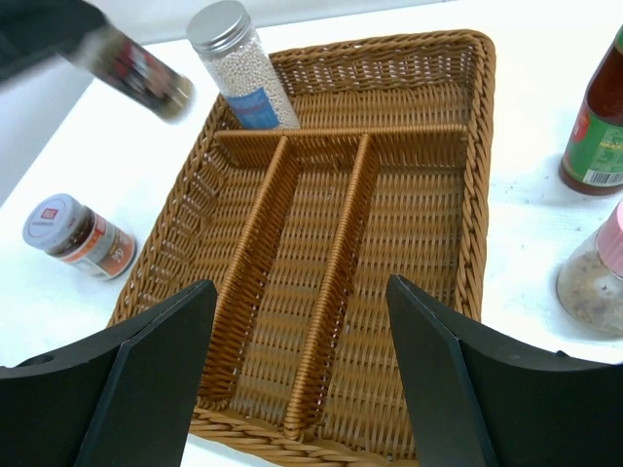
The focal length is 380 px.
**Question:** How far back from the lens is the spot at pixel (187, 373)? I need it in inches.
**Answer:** roughly 4.6 in

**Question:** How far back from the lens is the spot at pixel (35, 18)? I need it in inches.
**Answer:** roughly 8.0 in

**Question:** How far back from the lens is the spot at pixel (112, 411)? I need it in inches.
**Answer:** roughly 2.9 in

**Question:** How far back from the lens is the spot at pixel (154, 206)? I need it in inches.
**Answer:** roughly 18.9 in

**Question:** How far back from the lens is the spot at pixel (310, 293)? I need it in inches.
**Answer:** roughly 13.5 in

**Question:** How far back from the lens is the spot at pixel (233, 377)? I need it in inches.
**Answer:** roughly 12.6 in

